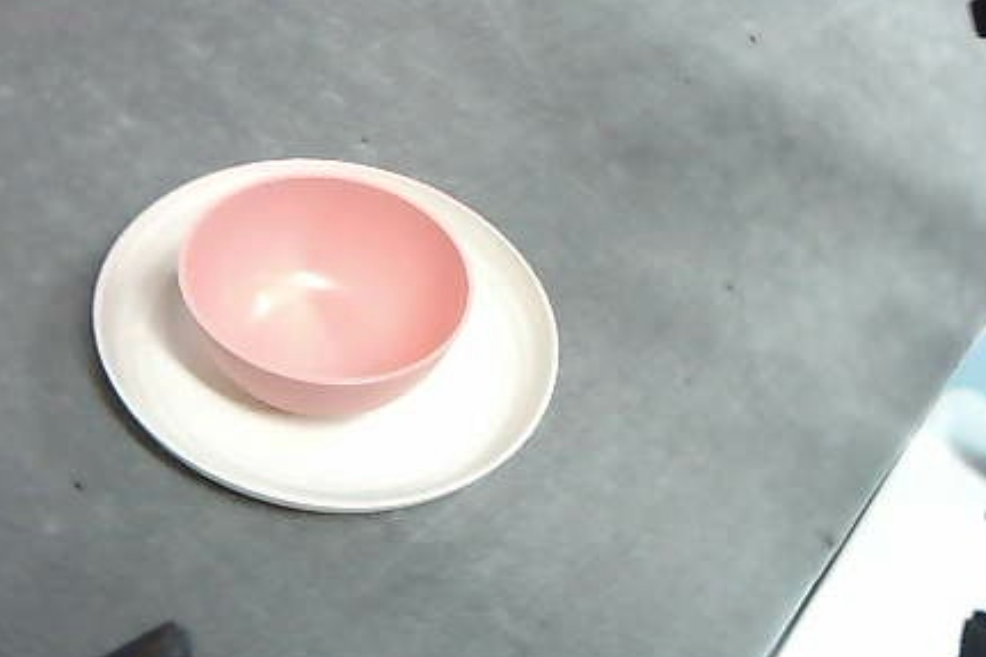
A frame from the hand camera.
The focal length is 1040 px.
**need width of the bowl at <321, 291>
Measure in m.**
about 0.118 m

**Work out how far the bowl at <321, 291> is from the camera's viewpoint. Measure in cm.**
about 48.8 cm

